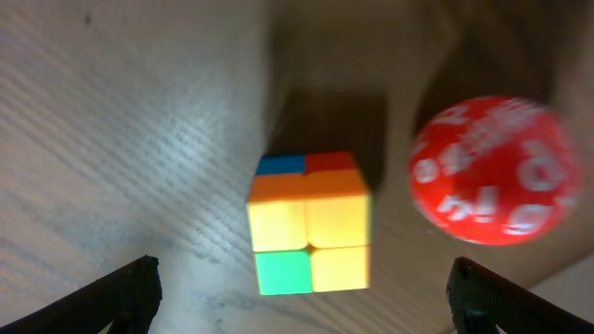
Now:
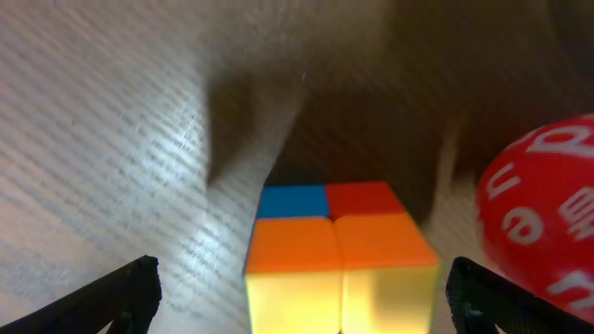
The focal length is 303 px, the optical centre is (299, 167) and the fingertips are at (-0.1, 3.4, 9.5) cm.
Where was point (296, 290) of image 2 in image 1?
[278, 213]
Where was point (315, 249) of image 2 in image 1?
[291, 189]
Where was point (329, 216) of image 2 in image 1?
[304, 172]
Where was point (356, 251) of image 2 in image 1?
[317, 189]
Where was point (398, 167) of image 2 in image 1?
[358, 142]
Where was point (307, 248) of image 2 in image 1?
[286, 188]
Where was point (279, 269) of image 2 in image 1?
[267, 200]
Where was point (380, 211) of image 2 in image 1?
[339, 168]
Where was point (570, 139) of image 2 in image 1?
[453, 114]
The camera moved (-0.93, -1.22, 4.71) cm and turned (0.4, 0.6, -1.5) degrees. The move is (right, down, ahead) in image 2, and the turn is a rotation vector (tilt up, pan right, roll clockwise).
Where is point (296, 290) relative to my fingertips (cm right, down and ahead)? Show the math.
Match in image 1: (278, 213)
Lens distortion: small
Without the rotation = (278, 213) rotated by (-0.4, -0.6, 1.5) degrees = (274, 215)
Disparity in y = 215 - 290 = -75 px
Pixels from centre = 215 - 167 = 48 px
Depth = (focal length × move down - pixels from centre × move ahead) / disparity = (303 × (-1.22) - 48 × 4.71) / (-75) = (-369.66 - 226.08) / (-75) = -595.74 / (-75) = 7.9 cm
Right of the camera = (x - centre x) × depth / focal length = (296 - 299) × 7.9 / 303 = -0.1 cm
Down from the camera = (y - centre y) × depth / focal length = (290 - 167) × 7.9 / 303 = 3.2 cm
Offset = (right, down, depth) - fingertips = (-0.1, 3.2, 7.9) - (-0.1, 3.4, 9.5) = (0.0, -0.2, -1.6) cm
Between the fingers? yes
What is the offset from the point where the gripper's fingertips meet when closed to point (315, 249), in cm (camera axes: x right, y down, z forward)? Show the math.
Match in image 1: (291, 189)
Lens distortion: small
Without the rotation = (291, 189) rotated by (-0.4, -0.6, 1.5) degrees = (287, 191)
Disparity in y = 191 - 249 = -58 px
Pixels from centre = 191 - 167 = 24 px
Depth = (focal length × move down - pixels from centre × move ahead) / disparity = (303 × (-1.22) - 24 × 4.71) / (-58) = (-369.66 - 113.04) / (-58) = -482.7 / (-58) = 8.3 cm
Right of the camera = (x - centre x) × depth / focal length = (315 - 299) × 8.3 / 303 = 0.4 cm
Down from the camera = (y - centre y) × depth / focal length = (249 - 167) × 8.3 / 303 = 2.2 cm
Offset = (right, down, depth) - fingertips = (0.4, 2.2, 8.3) - (-0.1, 3.4, 9.5) = (0.5, -1.2, -1.2) cm
Between the fingers? maybe
